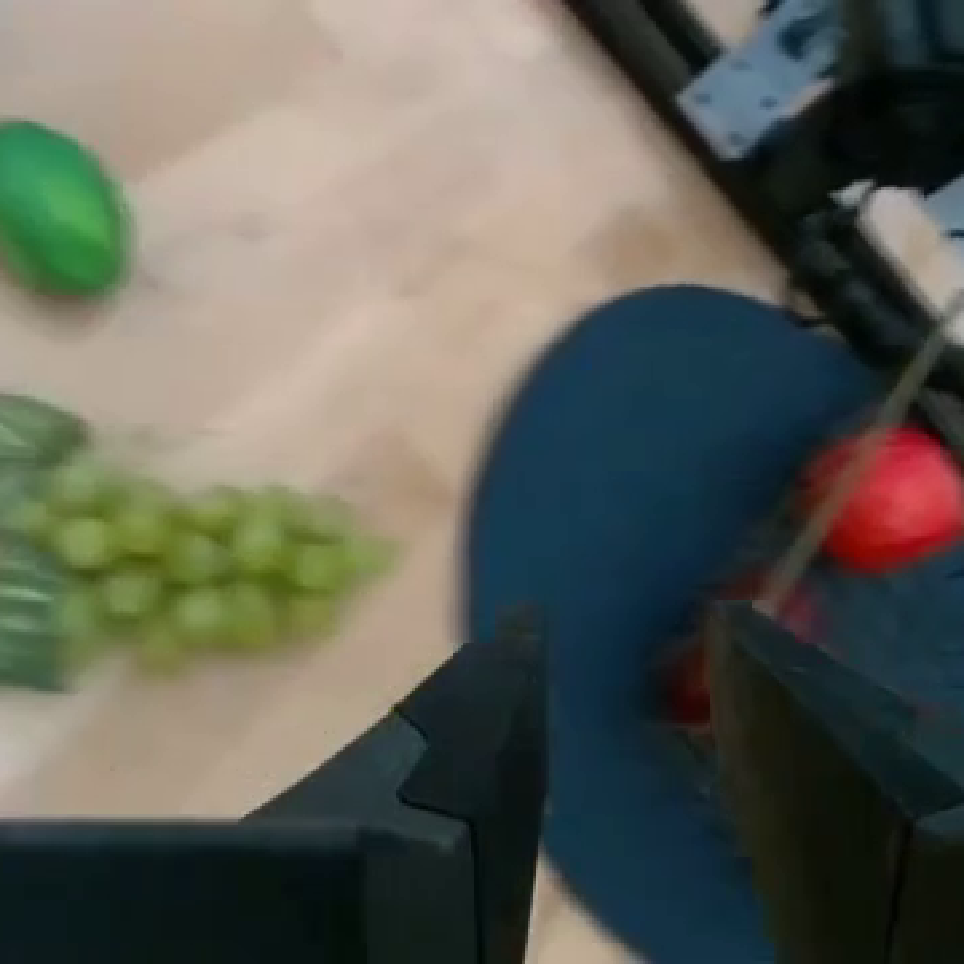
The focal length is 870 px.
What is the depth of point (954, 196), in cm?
231.4
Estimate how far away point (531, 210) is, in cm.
45.8
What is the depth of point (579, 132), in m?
0.492
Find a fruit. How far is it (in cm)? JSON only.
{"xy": [41, 202], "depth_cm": 29.2}
